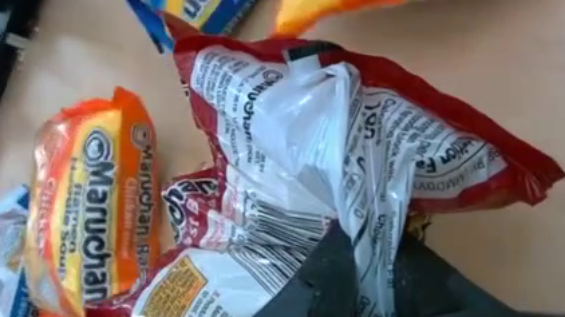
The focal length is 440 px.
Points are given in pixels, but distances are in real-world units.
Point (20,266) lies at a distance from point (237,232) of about 10.0 in.
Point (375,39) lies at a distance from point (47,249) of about 8.6 in.
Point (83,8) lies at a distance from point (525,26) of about 15.6 in.
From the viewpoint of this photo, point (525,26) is 6.1 in away.
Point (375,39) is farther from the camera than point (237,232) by 3.2 in.
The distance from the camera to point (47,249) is 10.3 in.
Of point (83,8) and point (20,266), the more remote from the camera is point (83,8).
